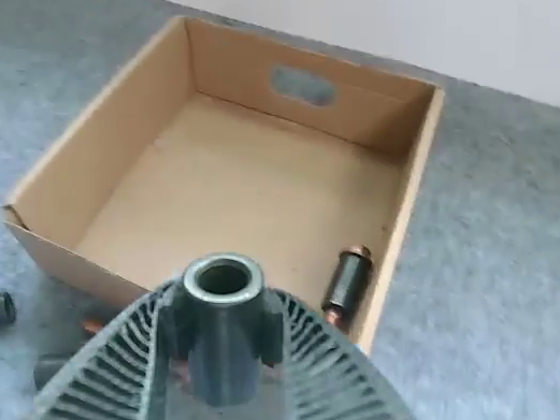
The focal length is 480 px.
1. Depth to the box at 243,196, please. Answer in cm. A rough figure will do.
34 cm
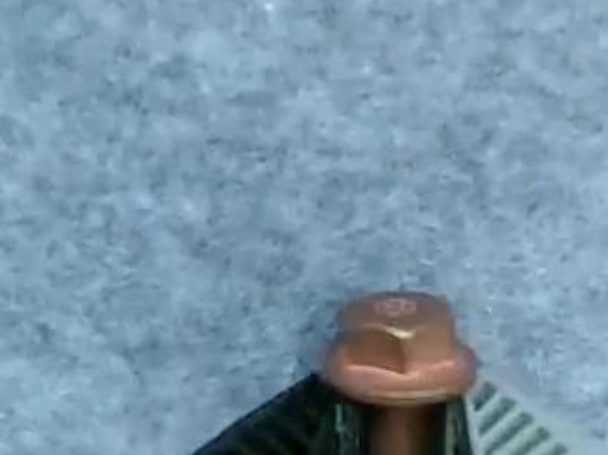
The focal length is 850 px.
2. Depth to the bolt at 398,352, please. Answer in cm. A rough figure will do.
11 cm
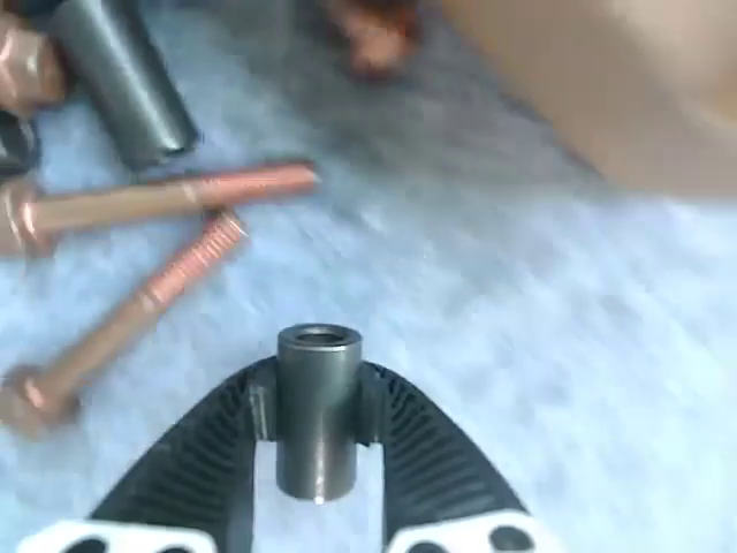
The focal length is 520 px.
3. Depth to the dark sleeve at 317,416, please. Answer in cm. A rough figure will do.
11 cm
